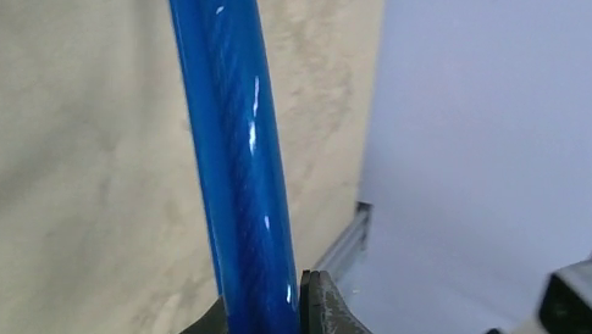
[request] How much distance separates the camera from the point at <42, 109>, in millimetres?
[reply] about 223 millimetres
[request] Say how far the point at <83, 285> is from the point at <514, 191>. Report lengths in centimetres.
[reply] about 54.2 centimetres
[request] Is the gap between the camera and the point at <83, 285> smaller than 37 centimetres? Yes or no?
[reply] yes
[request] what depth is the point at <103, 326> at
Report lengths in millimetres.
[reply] about 290 millimetres
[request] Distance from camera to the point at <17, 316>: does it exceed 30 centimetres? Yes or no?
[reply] no
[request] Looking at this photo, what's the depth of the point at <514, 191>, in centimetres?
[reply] about 65.0 centimetres
